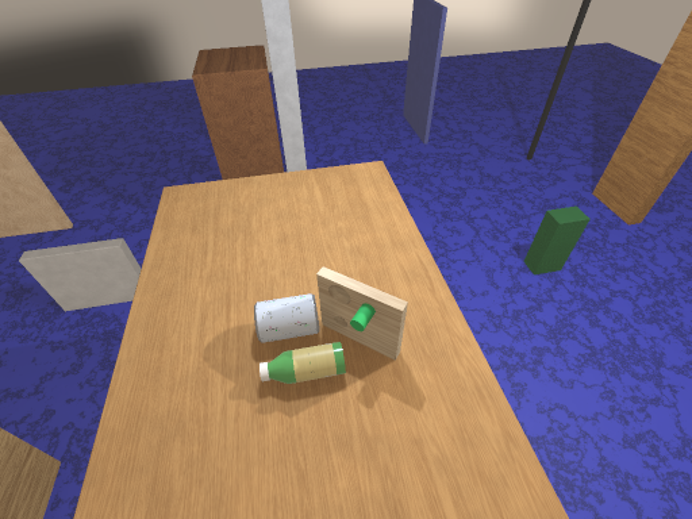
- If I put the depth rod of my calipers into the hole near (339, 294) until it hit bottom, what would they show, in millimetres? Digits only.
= 16
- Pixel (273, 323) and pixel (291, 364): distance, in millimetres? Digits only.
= 82
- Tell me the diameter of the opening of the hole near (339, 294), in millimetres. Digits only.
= 44
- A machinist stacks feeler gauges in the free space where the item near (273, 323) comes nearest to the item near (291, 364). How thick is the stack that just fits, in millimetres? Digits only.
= 31
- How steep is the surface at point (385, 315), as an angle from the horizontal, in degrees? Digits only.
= 90
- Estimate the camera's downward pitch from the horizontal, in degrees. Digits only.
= 45
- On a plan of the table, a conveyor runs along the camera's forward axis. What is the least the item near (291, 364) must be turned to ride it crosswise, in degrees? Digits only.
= 11
